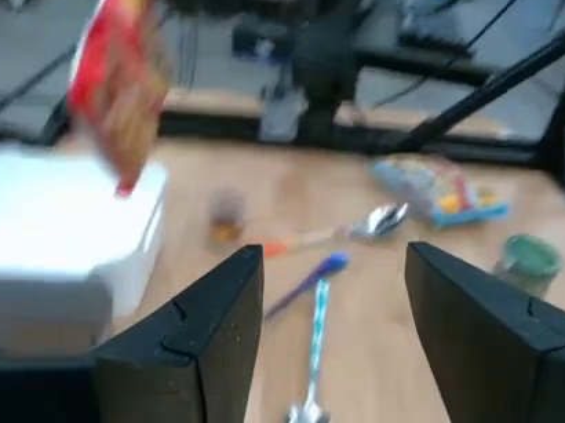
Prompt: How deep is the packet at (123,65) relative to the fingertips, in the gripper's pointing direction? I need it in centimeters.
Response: approximately 18.0 cm

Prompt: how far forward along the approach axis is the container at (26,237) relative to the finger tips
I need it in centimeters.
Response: approximately 30.5 cm

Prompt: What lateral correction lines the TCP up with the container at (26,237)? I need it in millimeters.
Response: left: 278 mm

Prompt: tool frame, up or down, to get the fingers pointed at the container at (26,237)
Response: down

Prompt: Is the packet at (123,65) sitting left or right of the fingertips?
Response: left

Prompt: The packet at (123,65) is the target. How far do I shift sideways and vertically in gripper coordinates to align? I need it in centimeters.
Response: left: 11.2 cm; up: 2.8 cm

